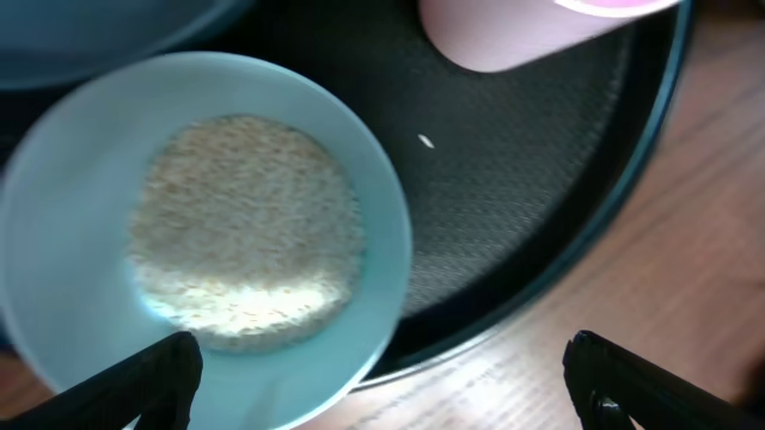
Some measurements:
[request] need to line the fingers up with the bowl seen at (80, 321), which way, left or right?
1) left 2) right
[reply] 1)
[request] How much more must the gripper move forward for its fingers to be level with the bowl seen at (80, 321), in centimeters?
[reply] 2.6 cm
